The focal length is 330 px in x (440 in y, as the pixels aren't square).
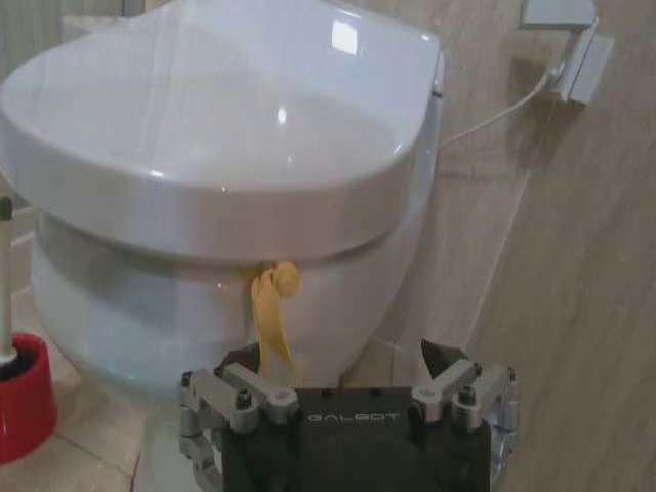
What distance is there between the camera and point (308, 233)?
22.1 centimetres

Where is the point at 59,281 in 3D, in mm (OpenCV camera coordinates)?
(-189, 17, 225)

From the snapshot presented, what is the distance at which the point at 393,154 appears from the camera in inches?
10.79

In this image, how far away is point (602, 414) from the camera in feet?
1.48

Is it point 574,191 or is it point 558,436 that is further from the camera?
point 574,191

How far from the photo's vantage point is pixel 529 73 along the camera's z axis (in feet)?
2.38

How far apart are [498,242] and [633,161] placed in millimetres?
333

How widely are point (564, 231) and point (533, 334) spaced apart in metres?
0.17

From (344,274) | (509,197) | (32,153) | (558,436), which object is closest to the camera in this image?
(32,153)

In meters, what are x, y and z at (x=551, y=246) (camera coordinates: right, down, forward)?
(0.463, -0.004, 0.689)

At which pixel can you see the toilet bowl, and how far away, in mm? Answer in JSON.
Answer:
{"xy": [154, 308], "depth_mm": 213}

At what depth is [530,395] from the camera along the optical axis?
2.088ft

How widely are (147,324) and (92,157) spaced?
0.08 metres

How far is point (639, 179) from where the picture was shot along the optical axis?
1.597 ft

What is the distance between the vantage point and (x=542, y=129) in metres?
0.75

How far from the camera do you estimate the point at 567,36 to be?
2.287ft

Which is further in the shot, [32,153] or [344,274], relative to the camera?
[344,274]

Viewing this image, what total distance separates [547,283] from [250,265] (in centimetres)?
67.7
